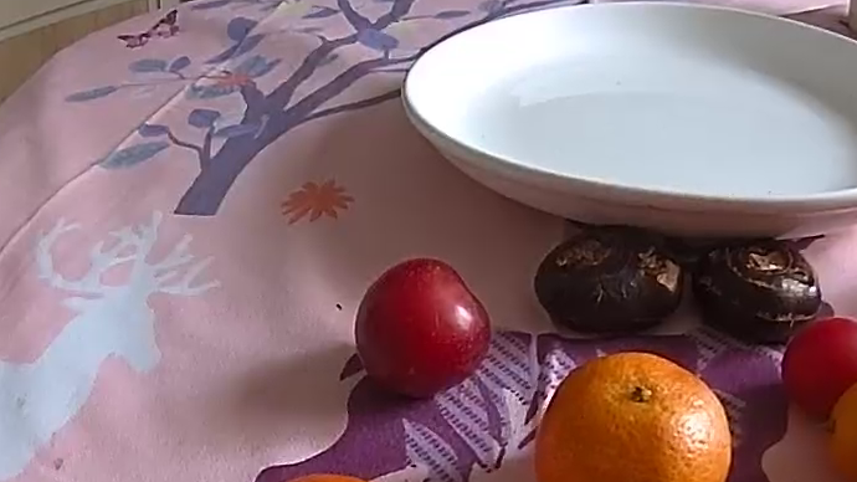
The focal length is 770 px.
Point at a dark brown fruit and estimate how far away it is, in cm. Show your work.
Position in the image: (605, 281)
Opposite edges: (534, 280), (684, 280)
Size in pixels = 684 - 534 = 150 px
True size ≈ 4.8 cm
Depth = focal length · true size / size in pixels = 770 · 4.8 / 150 = 24.6 cm
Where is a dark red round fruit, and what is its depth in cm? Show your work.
Position in the image: (419, 326)
Opposite edges: (367, 371), (469, 289)
Size in pixels = √((469 - 367)² + (371 - 289)²) = 131 px
True size ≈ 3.7 cm
Depth = focal length · true size / size in pixels = 770 · 3.7 / 131 = 21.7 cm
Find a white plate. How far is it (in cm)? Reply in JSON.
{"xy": [675, 118], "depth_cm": 35.7}
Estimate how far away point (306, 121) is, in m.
0.393
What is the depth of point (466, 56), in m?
0.380
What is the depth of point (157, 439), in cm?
21.9
